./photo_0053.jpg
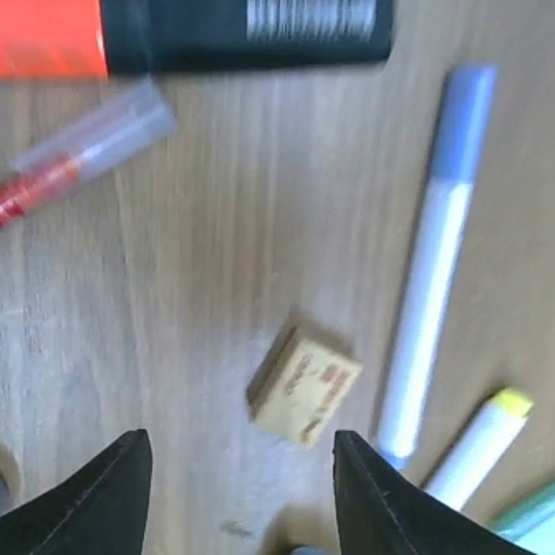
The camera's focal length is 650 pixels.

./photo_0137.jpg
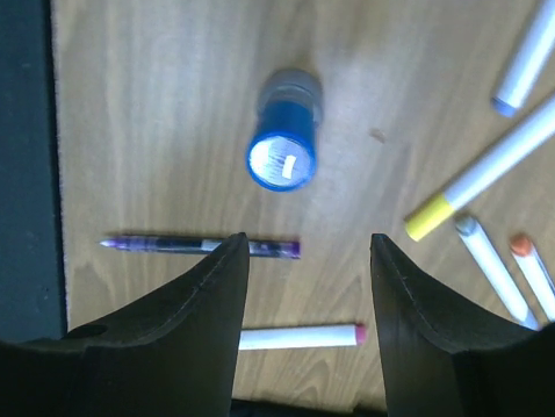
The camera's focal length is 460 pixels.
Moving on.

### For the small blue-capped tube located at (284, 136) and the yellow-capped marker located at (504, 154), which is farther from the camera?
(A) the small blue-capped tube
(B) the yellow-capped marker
B

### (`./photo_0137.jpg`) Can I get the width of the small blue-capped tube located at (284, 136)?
24 millimetres

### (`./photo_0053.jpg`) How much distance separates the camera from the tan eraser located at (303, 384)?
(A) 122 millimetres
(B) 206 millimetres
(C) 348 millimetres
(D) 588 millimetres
B

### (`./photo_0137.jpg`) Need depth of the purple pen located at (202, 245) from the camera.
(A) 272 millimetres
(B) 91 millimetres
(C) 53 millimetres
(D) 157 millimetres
A

